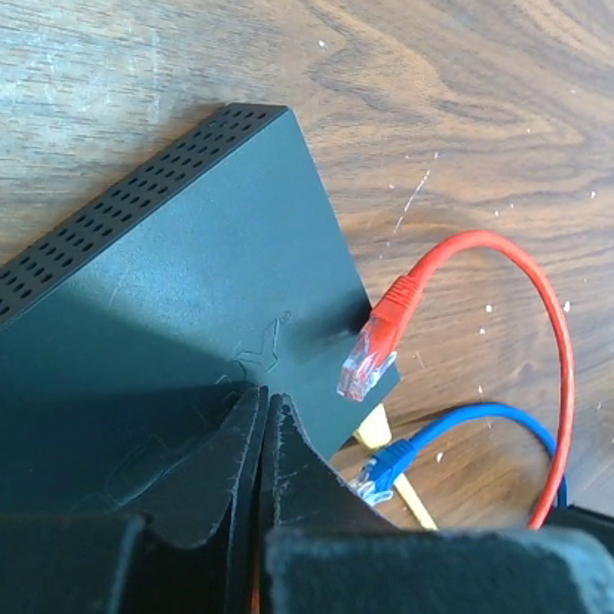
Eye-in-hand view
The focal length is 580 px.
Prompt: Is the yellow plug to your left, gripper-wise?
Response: No

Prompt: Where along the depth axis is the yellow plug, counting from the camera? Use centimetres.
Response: About 21.0 cm

